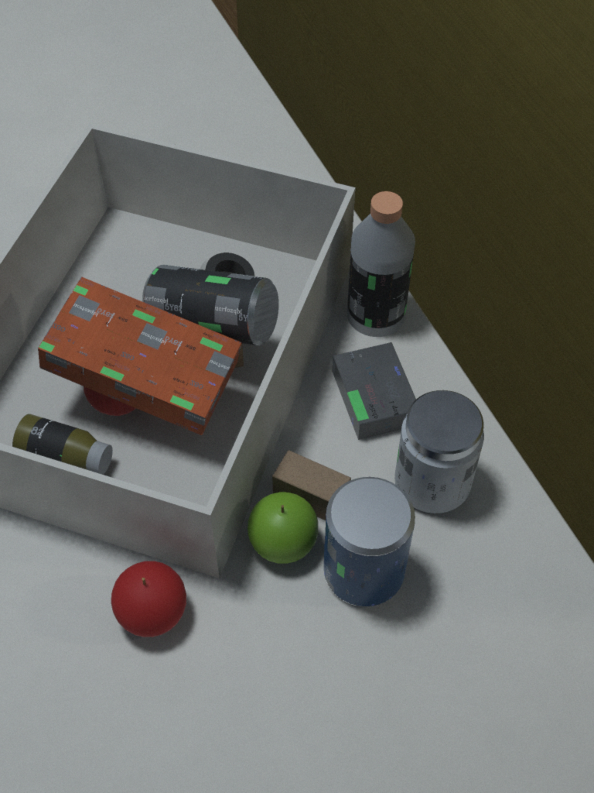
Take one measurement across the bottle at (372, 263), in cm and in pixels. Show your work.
Physical size ≈ 6.1 cm
Opposite edges: (350, 262), (411, 266)
Apparent size = √((411 - 350)² + (266 - 262)²) = 61 px
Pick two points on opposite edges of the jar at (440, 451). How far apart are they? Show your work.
Physical size ≈ 7.1 cm
Opposite edges: (400, 441), (478, 461)
Apparent size = √((478 - 400)² + (461 - 441)²) = 81 px
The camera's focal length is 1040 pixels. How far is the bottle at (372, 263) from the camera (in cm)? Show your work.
Distance = focal length × physical size / apparent size = 1040 × 6.1 / 61 = 104.0 cm
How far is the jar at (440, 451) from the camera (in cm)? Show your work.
Distance = focal length × physical size / apparent size = 1040 × 7.1 / 81 = 91.2 cm
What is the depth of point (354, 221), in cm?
120.8
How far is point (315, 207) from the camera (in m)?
1.101
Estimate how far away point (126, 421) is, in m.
1.045
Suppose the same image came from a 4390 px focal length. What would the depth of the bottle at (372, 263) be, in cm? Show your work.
Distance = focal length × physical size / apparent size = 4390 × 6.1 / 61 = 439.0 cm
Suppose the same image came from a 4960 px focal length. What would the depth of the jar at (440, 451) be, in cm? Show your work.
Distance = focal length × physical size / apparent size = 4960 × 7.1 / 81 = 434.8 cm
